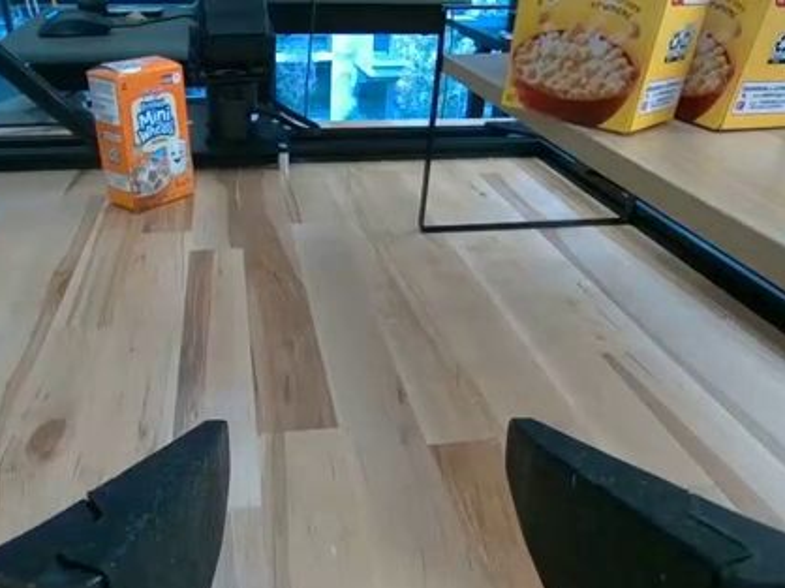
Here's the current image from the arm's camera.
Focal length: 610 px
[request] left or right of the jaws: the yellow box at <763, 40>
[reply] right
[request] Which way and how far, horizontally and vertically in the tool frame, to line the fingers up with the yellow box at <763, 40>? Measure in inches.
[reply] right: 7.3in and up: 3.3in
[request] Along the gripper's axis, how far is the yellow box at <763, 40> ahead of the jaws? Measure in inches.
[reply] 7.8in
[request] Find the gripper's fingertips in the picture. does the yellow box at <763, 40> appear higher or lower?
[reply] higher
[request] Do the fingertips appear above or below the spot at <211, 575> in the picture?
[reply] above
